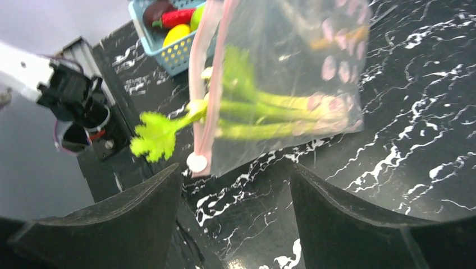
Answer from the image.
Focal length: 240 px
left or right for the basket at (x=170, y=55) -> left
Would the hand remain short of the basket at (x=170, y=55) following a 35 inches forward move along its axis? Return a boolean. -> false
